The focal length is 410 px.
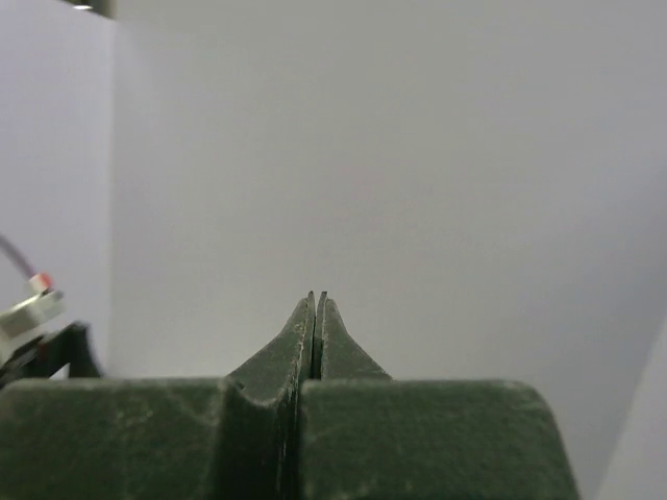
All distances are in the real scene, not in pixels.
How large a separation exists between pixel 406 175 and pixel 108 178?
0.747m

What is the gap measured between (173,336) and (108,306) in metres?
0.220

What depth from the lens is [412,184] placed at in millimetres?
777

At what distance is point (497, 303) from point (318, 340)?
0.735 m

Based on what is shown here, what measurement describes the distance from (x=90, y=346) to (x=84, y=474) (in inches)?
22.15

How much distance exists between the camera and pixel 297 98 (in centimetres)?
81.8

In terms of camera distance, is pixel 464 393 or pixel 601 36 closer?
pixel 464 393

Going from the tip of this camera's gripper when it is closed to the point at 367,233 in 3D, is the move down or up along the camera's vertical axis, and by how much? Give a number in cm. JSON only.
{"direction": "up", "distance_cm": 5.7}

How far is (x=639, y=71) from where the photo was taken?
2.032 feet

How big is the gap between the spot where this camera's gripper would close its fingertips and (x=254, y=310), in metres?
0.833

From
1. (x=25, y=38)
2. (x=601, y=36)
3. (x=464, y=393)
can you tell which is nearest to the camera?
(x=464, y=393)

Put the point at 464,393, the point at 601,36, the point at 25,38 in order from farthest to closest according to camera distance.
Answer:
the point at 25,38, the point at 601,36, the point at 464,393

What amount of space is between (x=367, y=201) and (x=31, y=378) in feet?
1.952

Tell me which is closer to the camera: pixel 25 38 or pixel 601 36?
pixel 601 36

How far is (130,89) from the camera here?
0.949m

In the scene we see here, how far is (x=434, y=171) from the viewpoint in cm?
75.9

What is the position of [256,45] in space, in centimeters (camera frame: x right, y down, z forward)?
(-16.1, -42.0, 82.5)

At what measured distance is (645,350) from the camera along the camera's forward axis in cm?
69.5

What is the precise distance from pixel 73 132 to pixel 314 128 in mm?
550

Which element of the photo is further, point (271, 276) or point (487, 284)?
point (271, 276)

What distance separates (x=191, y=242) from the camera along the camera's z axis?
97.6cm

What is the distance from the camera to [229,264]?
3.121ft

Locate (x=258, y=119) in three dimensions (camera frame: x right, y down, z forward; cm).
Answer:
(-16.2, -27.9, 85.6)

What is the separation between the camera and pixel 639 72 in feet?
2.033

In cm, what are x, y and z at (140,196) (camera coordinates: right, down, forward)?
(-48.2, -13.8, 100.1)

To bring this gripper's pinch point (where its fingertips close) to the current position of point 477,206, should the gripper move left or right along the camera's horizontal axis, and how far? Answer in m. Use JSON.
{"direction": "right", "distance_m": 0.264}

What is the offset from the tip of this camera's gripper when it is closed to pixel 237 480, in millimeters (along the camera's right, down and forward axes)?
(-4, 4, -107)
